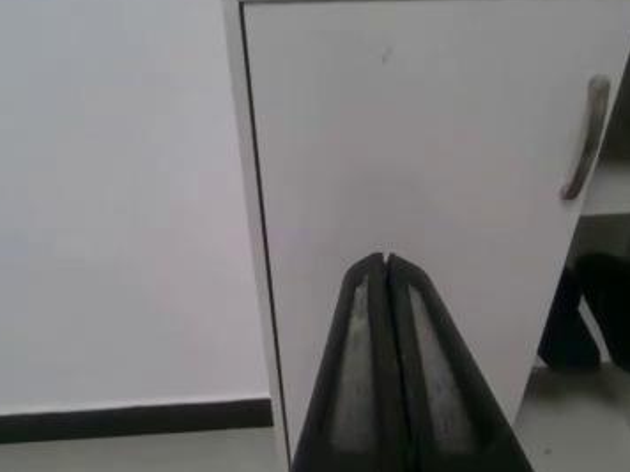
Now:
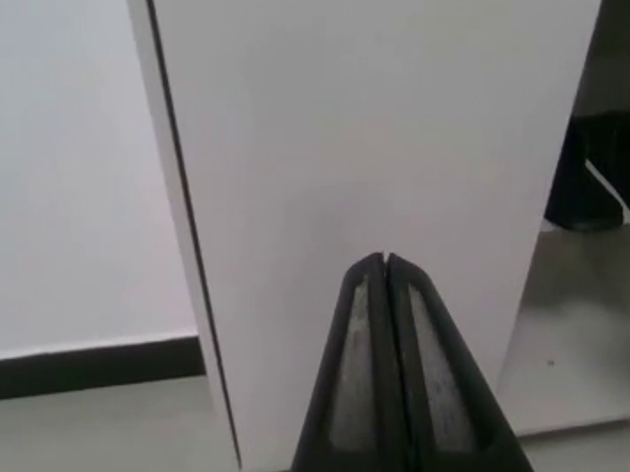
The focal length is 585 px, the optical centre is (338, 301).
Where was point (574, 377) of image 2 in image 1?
[567, 464]
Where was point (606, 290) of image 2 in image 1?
[603, 386]
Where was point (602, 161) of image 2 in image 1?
[598, 305]
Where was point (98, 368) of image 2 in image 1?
[185, 418]
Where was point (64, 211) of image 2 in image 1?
[174, 308]
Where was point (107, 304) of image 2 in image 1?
[197, 373]
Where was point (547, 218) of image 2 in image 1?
[546, 359]
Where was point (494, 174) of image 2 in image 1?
[500, 361]
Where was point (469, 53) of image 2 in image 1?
[484, 302]
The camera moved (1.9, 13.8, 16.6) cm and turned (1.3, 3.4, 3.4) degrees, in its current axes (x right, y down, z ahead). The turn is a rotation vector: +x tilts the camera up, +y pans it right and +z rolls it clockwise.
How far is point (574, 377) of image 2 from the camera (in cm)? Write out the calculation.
In image 1: (567, 464)
Lens distortion: small
Without the rotation = (567, 464) rotated by (-1.3, -3.4, -3.4) degrees = (539, 462)
Disparity in y = 462 - 377 = 85 px
Pixels from centre = 462 - 301 = 161 px
Depth = (focal length × move down - pixels from centre × move ahead) / disparity = (585 × 13.8 - 161 × 16.6) / 85 = (8073 - 2672.6) / 85 = 5400.4 / 85 = 63.5 cm
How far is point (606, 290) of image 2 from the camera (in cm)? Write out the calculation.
In image 1: (603, 386)
Lens distortion: small
Without the rotation = (603, 386) rotated by (-1.3, -3.4, -3.4) degrees = (568, 383)
Disparity in y = 383 - 290 = 93 px
Pixels from centre = 383 - 301 = 82 px
Depth = (focal length × move down - pixels from centre × move ahead) / disparity = (585 × 13.8 - 82 × 16.6) / 93 = (8073 - 1361.2) / 93 = 6711.8 / 93 = 72.2 cm
